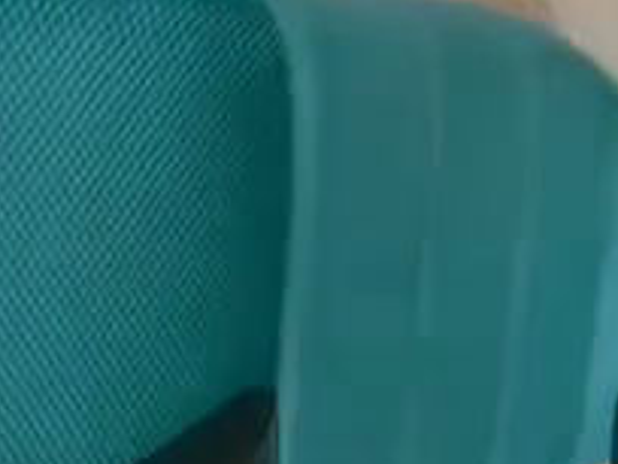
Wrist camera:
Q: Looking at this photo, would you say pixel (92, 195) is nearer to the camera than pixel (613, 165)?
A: Yes
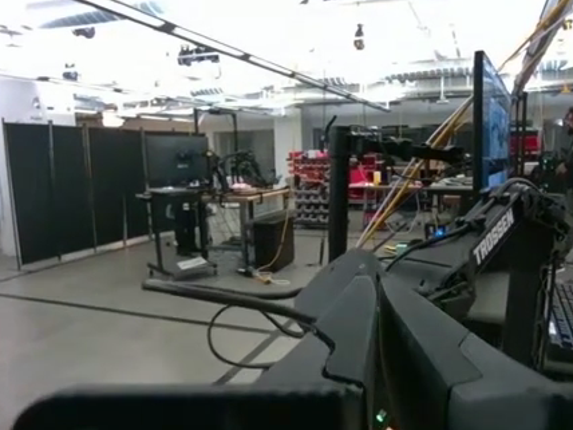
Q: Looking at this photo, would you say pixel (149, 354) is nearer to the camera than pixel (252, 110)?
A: Yes
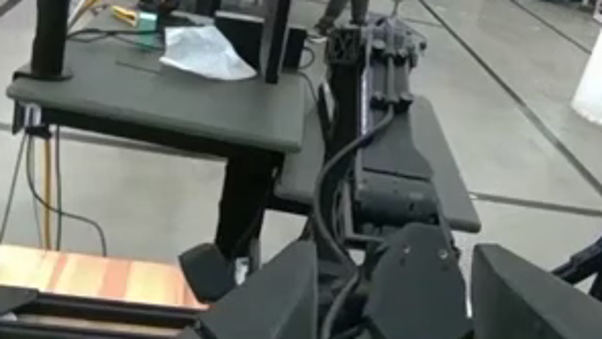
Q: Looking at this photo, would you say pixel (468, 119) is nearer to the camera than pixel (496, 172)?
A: No
